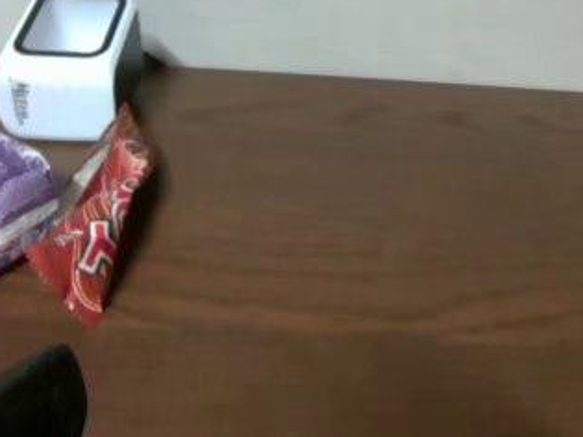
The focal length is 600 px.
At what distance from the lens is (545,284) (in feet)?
1.153

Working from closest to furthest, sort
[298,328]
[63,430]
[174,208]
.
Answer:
[63,430] < [298,328] < [174,208]

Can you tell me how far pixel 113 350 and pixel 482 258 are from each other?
0.716ft

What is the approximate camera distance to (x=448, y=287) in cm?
35.2

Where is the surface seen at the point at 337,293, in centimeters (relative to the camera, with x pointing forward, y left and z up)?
(35.0, -2.8, -4.3)

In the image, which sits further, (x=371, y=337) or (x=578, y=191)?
(x=578, y=191)

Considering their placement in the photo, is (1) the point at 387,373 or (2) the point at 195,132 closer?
(1) the point at 387,373

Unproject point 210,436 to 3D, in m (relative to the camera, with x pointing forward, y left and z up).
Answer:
(0.280, 0.034, -0.095)

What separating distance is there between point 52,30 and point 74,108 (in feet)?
0.239

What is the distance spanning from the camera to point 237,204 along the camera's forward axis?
1.385 feet

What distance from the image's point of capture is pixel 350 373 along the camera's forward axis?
305mm

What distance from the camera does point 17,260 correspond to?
1.239 ft

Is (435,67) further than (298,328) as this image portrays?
Yes

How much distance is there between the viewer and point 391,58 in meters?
0.588

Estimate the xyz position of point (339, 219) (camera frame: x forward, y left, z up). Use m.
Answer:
(0.407, -0.034, 0.000)

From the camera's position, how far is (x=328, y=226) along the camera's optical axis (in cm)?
40.1

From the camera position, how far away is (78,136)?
48.7 centimetres

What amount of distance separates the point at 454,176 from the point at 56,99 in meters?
0.306

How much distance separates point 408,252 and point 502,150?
16.5cm

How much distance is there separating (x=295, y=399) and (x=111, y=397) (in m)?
0.085

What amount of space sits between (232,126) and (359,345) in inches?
10.10

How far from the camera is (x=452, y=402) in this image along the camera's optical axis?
0.288 meters

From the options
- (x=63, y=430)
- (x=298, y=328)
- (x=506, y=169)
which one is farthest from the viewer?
(x=506, y=169)
